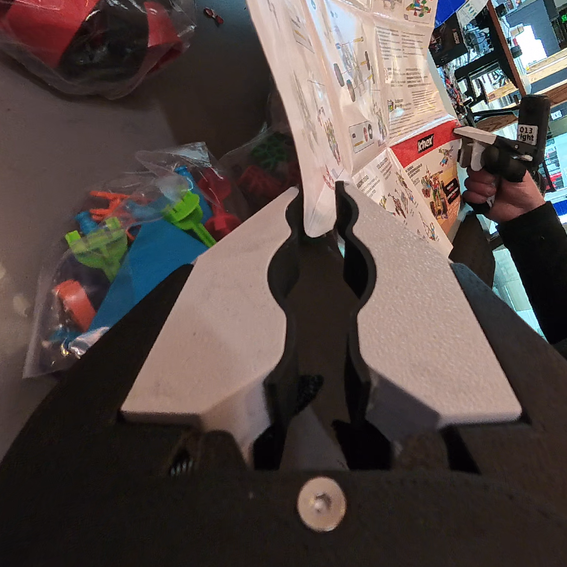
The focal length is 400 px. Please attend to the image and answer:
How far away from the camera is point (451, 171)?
544 mm

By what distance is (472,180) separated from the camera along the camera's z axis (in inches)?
21.98

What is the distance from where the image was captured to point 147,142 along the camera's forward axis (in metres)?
0.203

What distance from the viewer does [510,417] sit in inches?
2.47

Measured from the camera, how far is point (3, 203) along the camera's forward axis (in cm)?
15.4

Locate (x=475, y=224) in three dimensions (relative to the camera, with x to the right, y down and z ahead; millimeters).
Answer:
(307, -98, 591)

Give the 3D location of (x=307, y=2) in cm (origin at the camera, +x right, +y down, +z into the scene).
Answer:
(1.5, -17.1, 21.7)

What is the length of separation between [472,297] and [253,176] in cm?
18.3

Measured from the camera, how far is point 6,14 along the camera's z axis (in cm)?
14.2

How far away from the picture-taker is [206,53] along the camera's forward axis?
0.809ft

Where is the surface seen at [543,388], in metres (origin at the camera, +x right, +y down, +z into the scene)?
(0.044, 0.017, 0.066)

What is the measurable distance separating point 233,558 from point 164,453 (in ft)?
0.063

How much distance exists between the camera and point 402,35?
0.379 m

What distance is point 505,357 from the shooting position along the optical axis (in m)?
0.071

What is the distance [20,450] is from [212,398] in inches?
1.09
